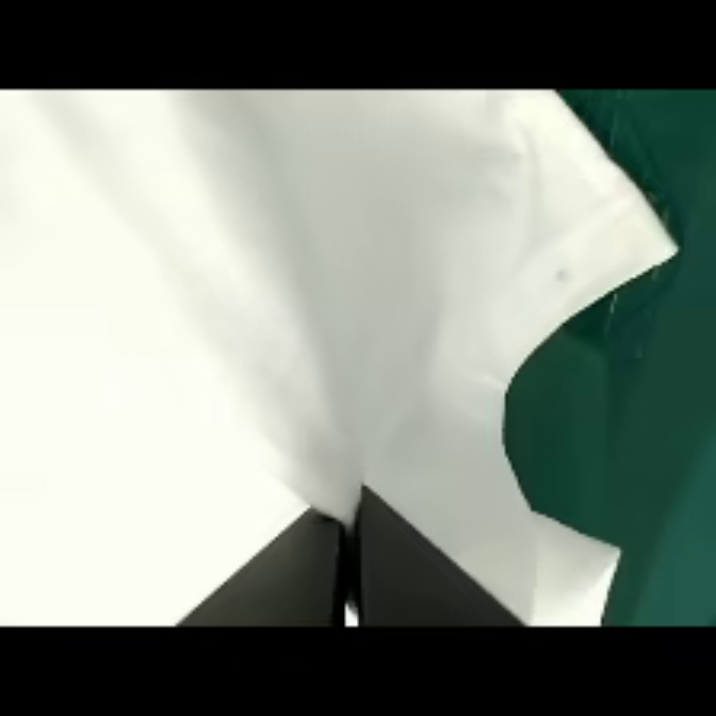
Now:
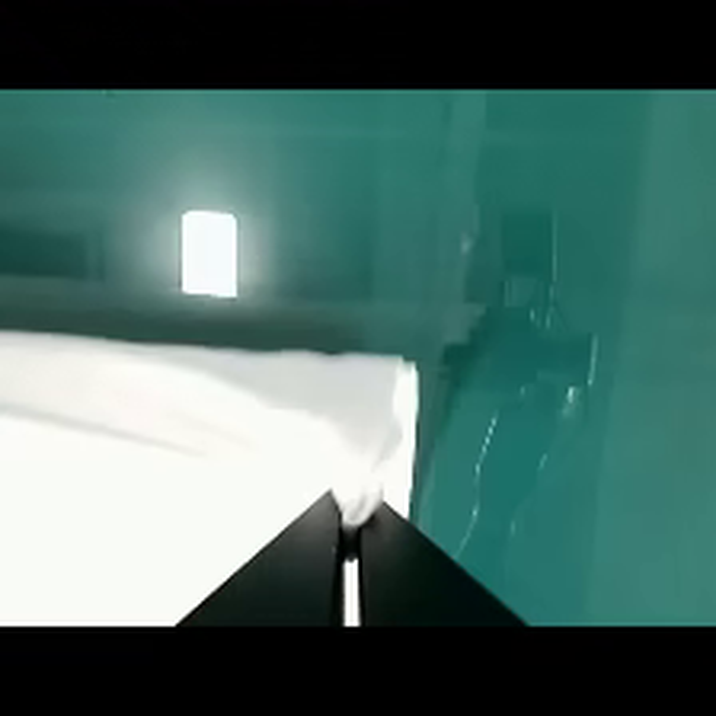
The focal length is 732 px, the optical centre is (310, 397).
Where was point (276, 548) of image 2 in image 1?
on the gripper
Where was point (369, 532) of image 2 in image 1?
on the gripper
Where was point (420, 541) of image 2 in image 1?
on the gripper
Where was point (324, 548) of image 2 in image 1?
on the gripper
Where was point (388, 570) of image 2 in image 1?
on the gripper
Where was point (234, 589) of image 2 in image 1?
on the gripper
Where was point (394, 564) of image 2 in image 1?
on the gripper
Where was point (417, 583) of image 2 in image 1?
on the gripper
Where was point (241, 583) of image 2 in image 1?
on the gripper
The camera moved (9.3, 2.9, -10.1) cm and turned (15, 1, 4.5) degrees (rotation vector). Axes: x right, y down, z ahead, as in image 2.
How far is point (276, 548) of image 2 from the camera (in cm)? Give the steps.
In image 1: it moves with the camera, so can't triangulate
Depth by eye ≈ 12.9 cm
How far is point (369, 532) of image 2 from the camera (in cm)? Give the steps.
In image 1: it moves with the camera, so can't triangulate
Depth by eye ≈ 13.8 cm
